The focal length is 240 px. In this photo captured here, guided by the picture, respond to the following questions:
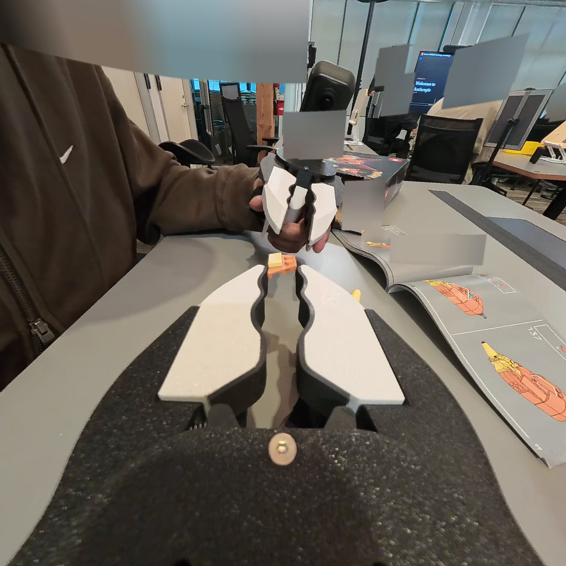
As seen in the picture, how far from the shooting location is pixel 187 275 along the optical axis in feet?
0.998

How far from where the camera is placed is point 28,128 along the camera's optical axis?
0.196 metres

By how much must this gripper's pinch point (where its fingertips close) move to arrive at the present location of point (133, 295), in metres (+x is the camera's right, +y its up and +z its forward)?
(-0.170, -0.022, 0.125)

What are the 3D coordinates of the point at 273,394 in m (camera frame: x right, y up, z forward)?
(-0.007, -0.087, 0.186)

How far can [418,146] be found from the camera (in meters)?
1.968

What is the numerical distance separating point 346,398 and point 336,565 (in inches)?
1.24

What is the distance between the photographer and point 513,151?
2.393m

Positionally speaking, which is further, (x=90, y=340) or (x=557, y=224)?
(x=557, y=224)

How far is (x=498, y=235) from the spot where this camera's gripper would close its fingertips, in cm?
51.0

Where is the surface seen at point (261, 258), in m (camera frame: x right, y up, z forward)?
(-0.032, 0.035, 0.343)

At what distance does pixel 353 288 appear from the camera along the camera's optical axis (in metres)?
0.298

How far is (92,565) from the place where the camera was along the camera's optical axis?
36 millimetres

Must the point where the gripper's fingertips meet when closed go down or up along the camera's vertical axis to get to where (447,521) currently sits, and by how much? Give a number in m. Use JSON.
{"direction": "down", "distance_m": 0.050}

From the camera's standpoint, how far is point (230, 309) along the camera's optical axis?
0.094 m

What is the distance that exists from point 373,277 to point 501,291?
0.135m

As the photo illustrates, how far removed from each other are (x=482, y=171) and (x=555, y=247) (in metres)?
1.833

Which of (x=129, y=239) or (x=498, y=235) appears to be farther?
(x=498, y=235)

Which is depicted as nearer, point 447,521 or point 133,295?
point 447,521

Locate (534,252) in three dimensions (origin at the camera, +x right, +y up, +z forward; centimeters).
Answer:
(41.8, 5.1, 39.6)

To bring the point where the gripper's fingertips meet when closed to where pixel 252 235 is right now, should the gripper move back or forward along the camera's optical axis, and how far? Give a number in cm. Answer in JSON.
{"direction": "forward", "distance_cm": 25.2}

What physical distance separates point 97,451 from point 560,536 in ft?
0.758

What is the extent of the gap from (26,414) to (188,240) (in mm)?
266

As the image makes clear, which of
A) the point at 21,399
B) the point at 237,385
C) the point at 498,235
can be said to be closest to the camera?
the point at 237,385

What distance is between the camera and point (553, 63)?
4498 millimetres

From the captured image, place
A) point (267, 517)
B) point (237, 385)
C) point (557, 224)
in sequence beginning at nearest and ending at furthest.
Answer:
point (267, 517)
point (237, 385)
point (557, 224)

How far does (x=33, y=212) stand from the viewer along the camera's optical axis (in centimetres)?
20.4

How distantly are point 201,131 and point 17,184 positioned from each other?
453.3 cm
